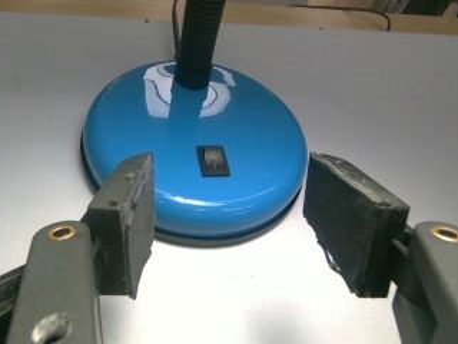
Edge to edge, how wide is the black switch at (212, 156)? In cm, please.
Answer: 1.5 centimeters
